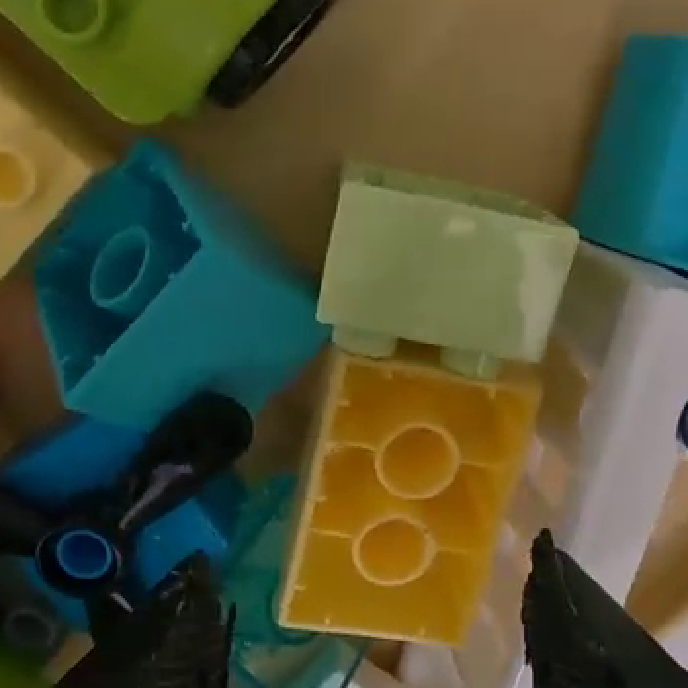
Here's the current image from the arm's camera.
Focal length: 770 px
Q1. If a vertical line swept across the image from right to left, which would it hit last: the teal block seen at (165, 284) or the orange-yellow brick seen at (393, 559)?
A1. the teal block

Q2. Which way, right or left in the camera view, would the teal block seen at (165, 284) need to slide to close the horizontal gap with the pale green brick seen at (448, 264)?
A2. right

